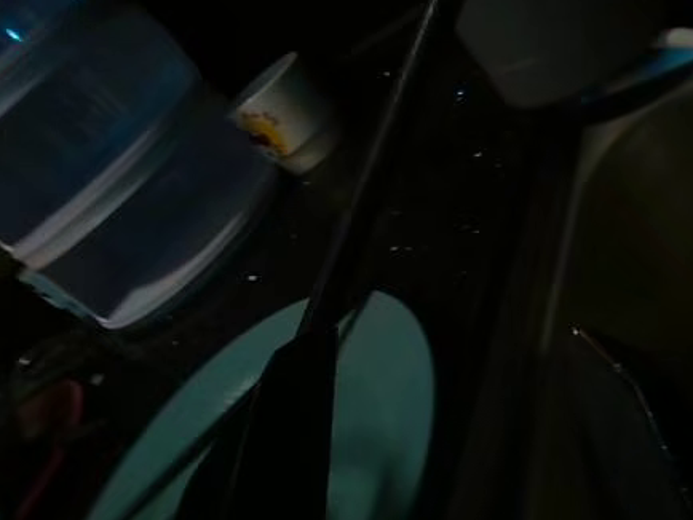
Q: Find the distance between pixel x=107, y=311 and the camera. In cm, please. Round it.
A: 61 centimetres
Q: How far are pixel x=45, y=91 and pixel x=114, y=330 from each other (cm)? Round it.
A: 23 centimetres
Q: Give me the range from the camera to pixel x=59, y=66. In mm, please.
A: 502 millimetres
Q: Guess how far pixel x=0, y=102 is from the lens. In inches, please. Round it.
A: 19 inches
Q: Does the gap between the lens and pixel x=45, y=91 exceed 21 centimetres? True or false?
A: True
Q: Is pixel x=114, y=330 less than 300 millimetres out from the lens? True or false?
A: False
